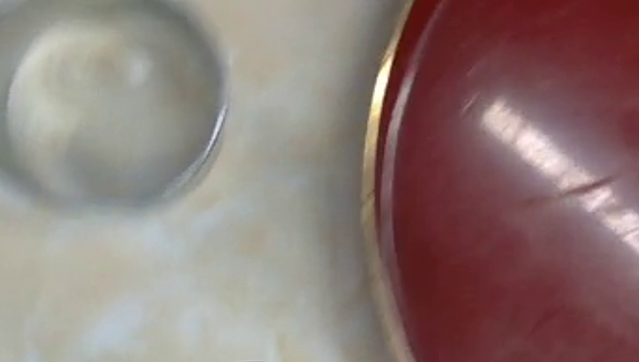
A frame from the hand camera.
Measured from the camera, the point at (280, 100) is 29.3 centimeters away.
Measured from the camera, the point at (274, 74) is 29.4 centimeters away.
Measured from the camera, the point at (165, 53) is 29.2 centimeters away.
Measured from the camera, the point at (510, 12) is 29.9 centimeters away.
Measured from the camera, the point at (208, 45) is 29.4 centimeters away.
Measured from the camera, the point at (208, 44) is 29.4 centimeters away.
